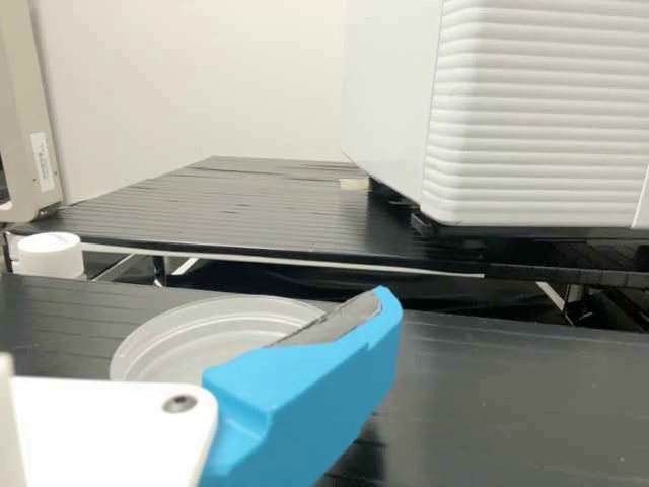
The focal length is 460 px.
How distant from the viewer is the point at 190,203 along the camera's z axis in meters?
0.511

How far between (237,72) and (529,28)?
2.505 feet

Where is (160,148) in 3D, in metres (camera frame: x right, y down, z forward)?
(-0.351, -0.202, 0.986)

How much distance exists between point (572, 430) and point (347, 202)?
40.5 cm

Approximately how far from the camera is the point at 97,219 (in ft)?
1.409

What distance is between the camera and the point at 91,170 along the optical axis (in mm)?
1018

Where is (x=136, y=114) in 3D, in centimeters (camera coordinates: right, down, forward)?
(-39.6, -27.1, 96.9)

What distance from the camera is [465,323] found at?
247 millimetres

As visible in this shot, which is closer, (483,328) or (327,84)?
(483,328)

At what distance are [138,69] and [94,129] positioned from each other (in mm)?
166

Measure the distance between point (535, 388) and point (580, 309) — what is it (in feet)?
1.590

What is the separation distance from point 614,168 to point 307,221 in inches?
10.26

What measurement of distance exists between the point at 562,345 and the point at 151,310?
8.54 inches

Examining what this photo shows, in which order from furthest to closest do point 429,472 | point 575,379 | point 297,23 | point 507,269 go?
point 297,23 > point 507,269 > point 575,379 > point 429,472

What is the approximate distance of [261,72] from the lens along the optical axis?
915mm

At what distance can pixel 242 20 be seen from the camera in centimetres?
88.7

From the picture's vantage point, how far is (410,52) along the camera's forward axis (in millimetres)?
339

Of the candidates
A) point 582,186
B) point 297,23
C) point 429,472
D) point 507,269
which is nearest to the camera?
point 429,472

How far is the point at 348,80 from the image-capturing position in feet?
2.001

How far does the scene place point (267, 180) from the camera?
0.684 meters

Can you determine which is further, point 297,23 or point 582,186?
point 297,23

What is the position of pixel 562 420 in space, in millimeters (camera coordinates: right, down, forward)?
(90, 67, 174)

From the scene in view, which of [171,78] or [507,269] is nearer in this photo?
[507,269]
